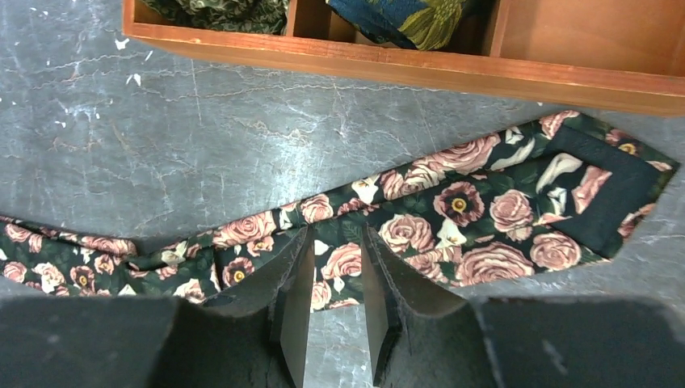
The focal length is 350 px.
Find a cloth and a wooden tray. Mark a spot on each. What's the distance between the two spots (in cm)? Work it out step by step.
Cloth: pixel (524, 204), depth ≈ 17.2 cm
Wooden tray: pixel (577, 52), depth ≈ 16.4 cm
Offset across the image ≈ 7.5 cm
Depth offset = 17.2 - 16.4 = 0.8 cm
Total distance = sqrt(offset across the image^2 + depth offset^2) = sqrt(7.5^2 + 0.8^2) = 7.5 cm
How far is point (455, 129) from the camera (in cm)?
18.5
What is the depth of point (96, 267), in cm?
24.5
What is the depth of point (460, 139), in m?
0.185
